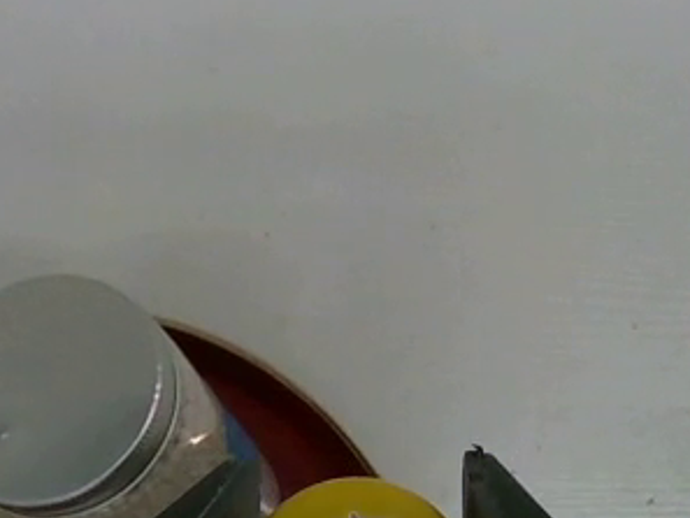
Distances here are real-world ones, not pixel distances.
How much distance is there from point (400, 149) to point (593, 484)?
16.7cm

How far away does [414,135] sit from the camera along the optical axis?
16.27 inches

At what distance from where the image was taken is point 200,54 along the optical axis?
446 mm

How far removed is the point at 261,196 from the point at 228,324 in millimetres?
61

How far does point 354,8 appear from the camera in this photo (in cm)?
44.8

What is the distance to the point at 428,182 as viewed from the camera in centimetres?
40.2

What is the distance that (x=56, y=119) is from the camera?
1.438ft

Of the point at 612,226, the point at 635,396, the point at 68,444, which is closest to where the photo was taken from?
the point at 68,444

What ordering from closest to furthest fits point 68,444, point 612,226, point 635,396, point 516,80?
point 68,444, point 635,396, point 612,226, point 516,80

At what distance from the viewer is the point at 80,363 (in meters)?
0.216

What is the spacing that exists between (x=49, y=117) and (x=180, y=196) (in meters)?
0.079

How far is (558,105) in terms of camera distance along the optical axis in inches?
16.23

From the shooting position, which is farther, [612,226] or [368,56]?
[368,56]

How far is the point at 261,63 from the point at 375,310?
0.449ft

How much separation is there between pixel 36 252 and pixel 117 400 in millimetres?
218

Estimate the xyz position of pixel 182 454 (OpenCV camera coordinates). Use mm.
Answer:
(-41, 49, 228)

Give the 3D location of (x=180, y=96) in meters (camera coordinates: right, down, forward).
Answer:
(-0.076, -0.074, 0.437)

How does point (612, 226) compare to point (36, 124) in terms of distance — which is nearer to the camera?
point (612, 226)

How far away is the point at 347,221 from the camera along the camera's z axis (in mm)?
398

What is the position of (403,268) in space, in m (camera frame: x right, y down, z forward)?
(0.025, 0.004, 0.386)

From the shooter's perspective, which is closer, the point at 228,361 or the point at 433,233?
the point at 228,361

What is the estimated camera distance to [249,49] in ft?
1.456

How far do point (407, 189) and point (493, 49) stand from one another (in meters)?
0.082
